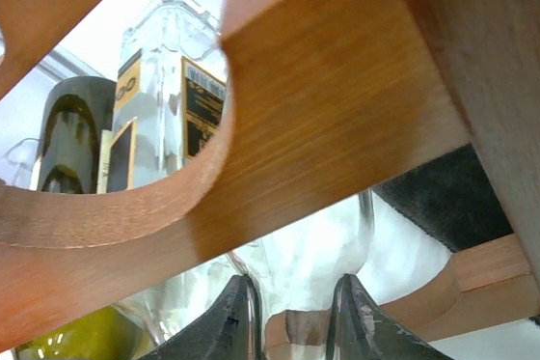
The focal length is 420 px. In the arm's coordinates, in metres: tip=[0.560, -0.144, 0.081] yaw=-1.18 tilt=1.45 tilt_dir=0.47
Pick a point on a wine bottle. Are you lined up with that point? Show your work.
Wine bottle: at (101, 338)
Where the gripper would land if it went straight down: (297, 285)
Error right in the picture ≈ -0.156 m
Error up in the picture ≈ 0.013 m (measured in the arm's xy plane; from this camera angle, the point appears below the landing spot)
Picture right, in the arm's axes = (cos(yaw), sin(yaw)) = (cos(-1.18), sin(-1.18)) = (0.381, -0.925)
Picture up, in the arm's axes = (-sin(yaw), cos(yaw)) = (0.925, 0.381)
Move = error right × picture right + error up × picture up = -0.156 × (0.381, -0.925) + 0.013 × (0.925, 0.381) = (-0.047, 0.149) m
Target = tip + move = (0.560, -0.144) + (-0.047, 0.149) = (0.513, 0.005) m
Length of the move = √((-0.047)² + 0.149²) = 0.156 m
Lined up (within 0.02 m)? 0.156 ≥ 0.02, so no
